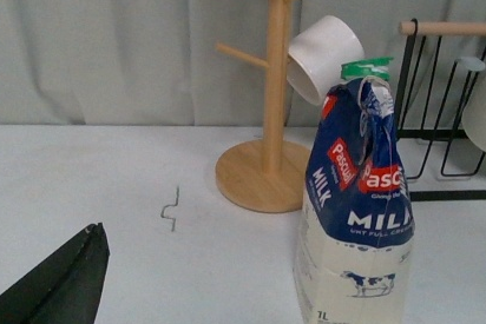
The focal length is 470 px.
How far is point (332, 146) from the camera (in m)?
0.341
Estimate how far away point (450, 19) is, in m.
0.537
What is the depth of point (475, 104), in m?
0.474
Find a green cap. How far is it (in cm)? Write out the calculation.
Pixel: (375, 66)
Endpoints: (341, 68), (387, 68)
Size in pixels = 387 - 341 = 46 px
Real size ≈ 2.9 cm
Distance from the camera = focal length × real size / size in pixels = 470 × 2.9 / 46 = 29.6 cm
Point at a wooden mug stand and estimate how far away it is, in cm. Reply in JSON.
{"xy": [257, 172], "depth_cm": 52.7}
